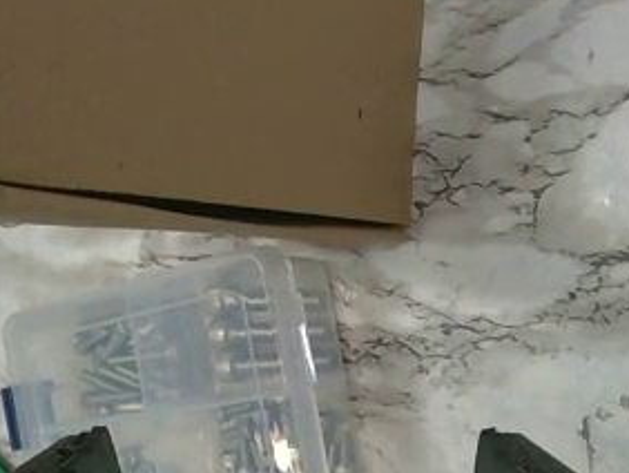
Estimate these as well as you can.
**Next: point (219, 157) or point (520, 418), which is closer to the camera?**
Point (219, 157).

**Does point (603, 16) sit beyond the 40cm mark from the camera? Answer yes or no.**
No.

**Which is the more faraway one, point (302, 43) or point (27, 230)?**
Point (27, 230).

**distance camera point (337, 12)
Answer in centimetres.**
26.3cm.

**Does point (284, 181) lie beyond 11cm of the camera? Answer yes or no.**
Yes.

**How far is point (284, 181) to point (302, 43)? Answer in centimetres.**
3.8cm.

